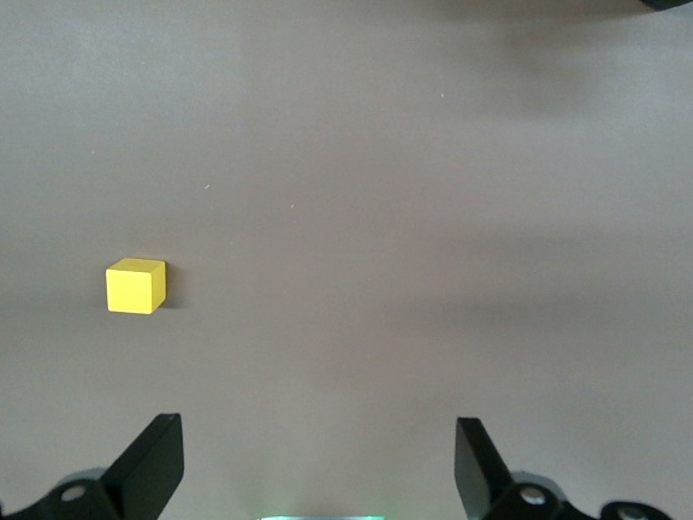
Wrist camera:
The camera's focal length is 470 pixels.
Q: distance between pixel (515, 124) and pixel (451, 81), in inches? Return JSON.
=> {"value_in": 3.5}
What depth would a depth sensor at the camera report for pixel (602, 305), in inches? Return JSON.
=> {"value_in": 23.1}
Give the depth of pixel (451, 81) relative to the camera. Measure in inches. Return JSON.
=> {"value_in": 19.9}
the depth at pixel (285, 223), in inches? Return JSON.
=> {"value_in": 21.6}
closer one? pixel (469, 459) / pixel (515, 124)
Return JSON.
=> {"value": "pixel (469, 459)"}
Tell me how far into the scene pixel (43, 214) sits, measured from the camera. Measure in inches. Return JSON.
=> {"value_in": 21.3}
How far does pixel (199, 102) lie from the point of view of this shot, in inches? Return JSON.
=> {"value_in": 20.0}
